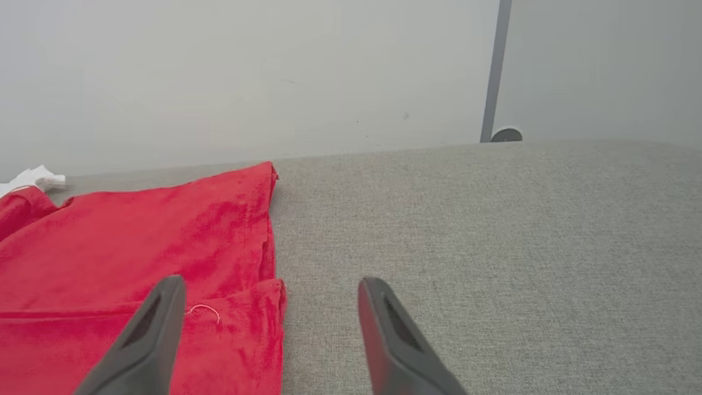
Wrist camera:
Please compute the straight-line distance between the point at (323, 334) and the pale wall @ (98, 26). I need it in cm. About 51.7 centimetres.
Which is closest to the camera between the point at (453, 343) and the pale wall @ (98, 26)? I'd say the point at (453, 343).
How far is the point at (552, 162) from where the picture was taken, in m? Around 0.412 metres.
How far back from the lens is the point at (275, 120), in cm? I'd estimate 61.8 centimetres.
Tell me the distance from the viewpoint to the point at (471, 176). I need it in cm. 38.8 centimetres, roughly.
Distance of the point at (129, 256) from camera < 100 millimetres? No.
